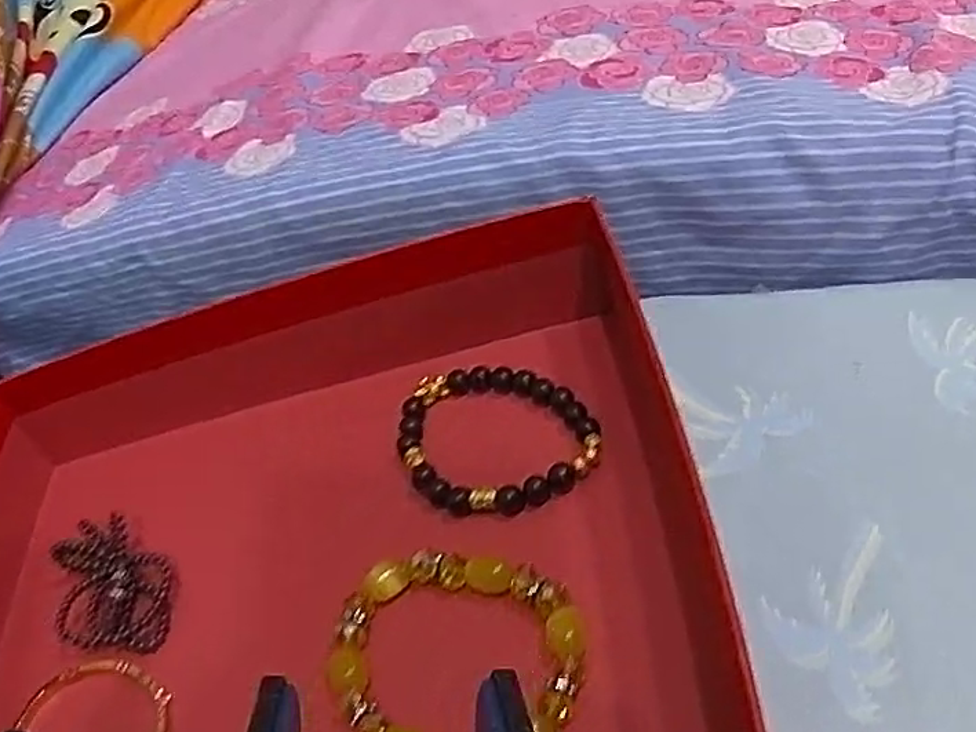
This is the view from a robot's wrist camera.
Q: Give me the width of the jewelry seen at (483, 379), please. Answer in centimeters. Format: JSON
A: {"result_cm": 6.4}
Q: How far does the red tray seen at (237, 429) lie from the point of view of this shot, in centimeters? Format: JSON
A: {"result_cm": 31.3}
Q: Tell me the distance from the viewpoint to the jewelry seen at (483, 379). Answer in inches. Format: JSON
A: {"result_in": 10.9}
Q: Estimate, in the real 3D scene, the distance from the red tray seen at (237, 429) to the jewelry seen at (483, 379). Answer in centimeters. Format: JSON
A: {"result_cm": 9.4}
